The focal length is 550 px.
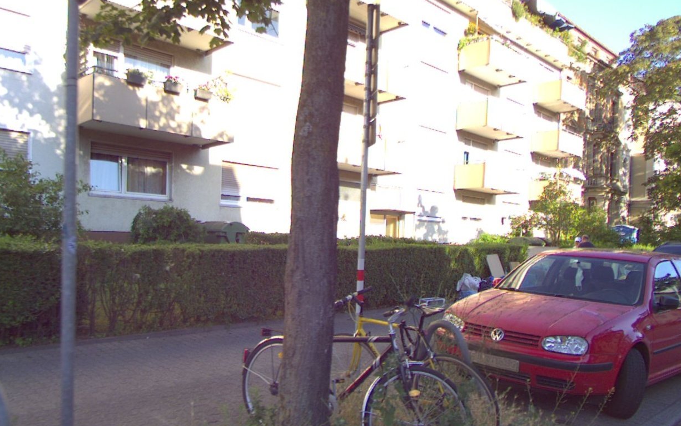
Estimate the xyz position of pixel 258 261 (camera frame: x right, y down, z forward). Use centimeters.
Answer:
(-123, 69, 806)

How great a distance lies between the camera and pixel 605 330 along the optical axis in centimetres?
500

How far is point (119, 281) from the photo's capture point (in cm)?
660

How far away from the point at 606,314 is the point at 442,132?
72.1 ft

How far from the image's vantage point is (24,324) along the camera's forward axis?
5.98m

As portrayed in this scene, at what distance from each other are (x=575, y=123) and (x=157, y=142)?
30718 millimetres

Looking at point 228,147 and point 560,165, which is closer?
point 228,147

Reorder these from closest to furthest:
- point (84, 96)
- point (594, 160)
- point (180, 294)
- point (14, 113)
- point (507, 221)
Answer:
1. point (84, 96)
2. point (180, 294)
3. point (14, 113)
4. point (507, 221)
5. point (594, 160)

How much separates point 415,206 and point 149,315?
1666cm

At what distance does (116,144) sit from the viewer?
1420cm

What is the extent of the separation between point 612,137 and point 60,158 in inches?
1590

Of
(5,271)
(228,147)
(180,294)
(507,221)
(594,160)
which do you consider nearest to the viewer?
(5,271)

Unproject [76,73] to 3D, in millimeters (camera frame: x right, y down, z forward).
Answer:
(-1219, -624, 2444)

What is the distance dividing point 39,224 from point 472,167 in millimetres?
20803

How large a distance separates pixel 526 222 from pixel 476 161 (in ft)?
13.6

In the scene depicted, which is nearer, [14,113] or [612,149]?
[14,113]

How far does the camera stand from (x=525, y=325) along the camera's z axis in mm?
5198

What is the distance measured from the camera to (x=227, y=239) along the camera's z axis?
13526mm

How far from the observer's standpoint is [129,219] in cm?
1432

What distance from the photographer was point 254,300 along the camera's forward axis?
8.07 m

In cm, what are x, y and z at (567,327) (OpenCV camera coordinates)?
(191, 95, 502)

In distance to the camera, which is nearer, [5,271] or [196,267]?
[5,271]

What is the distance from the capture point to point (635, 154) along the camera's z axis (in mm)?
47734
